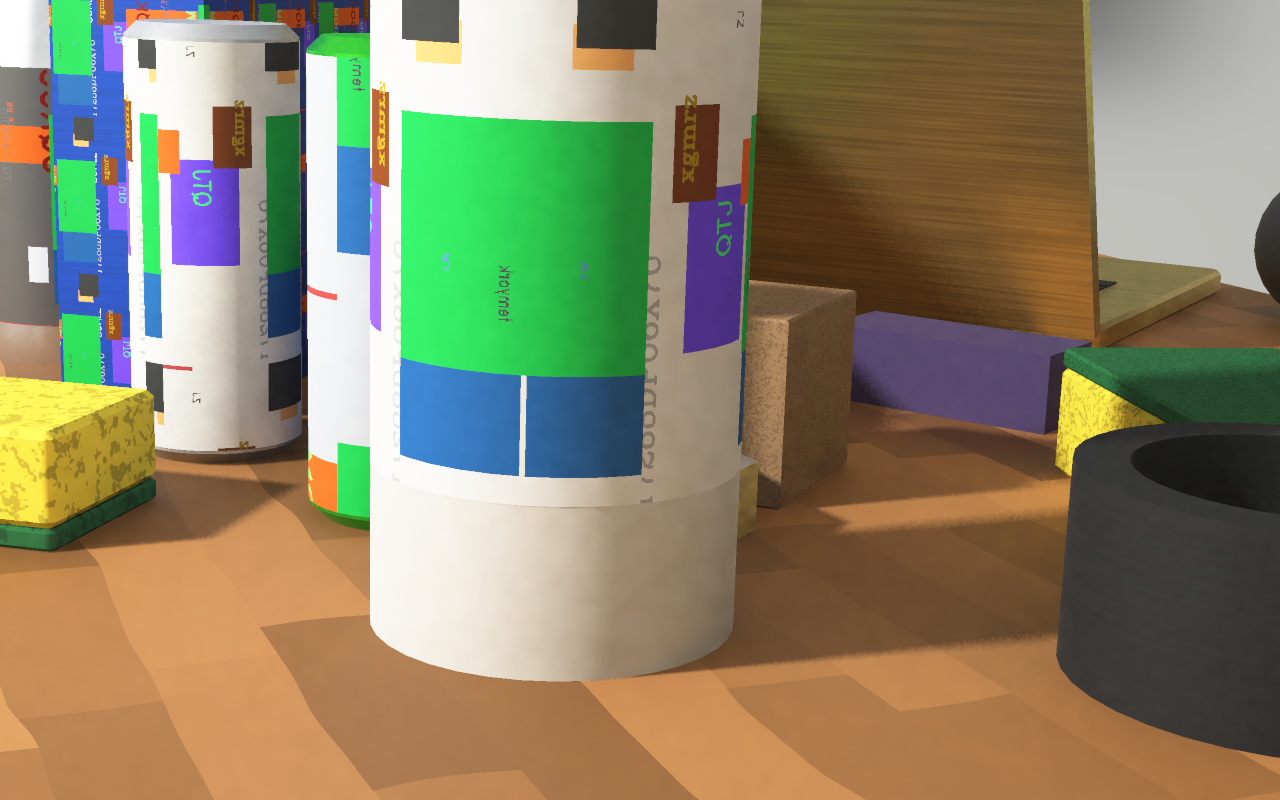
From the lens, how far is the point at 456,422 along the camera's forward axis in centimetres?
41.5

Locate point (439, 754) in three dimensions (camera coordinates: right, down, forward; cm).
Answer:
(-4.0, 7.1, 38.2)

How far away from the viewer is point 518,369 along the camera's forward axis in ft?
1.338

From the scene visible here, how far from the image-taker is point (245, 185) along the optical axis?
576 millimetres

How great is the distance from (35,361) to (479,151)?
1.263 ft

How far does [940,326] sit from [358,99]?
0.286m

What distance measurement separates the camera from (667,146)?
1.324ft

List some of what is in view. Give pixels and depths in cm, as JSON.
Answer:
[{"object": "can", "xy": [215, 234], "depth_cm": 57.6}]

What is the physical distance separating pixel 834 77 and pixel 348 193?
0.348m

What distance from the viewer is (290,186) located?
590 mm

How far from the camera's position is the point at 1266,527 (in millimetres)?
387

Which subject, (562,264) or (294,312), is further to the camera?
(294,312)

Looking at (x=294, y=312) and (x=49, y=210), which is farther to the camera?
(x=49, y=210)

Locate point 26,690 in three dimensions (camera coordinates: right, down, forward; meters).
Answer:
(-0.131, 0.062, 0.408)

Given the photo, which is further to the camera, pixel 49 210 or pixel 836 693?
pixel 49 210

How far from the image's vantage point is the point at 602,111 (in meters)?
0.396

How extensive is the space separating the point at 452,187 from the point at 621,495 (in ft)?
0.248

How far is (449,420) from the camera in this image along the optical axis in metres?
0.416
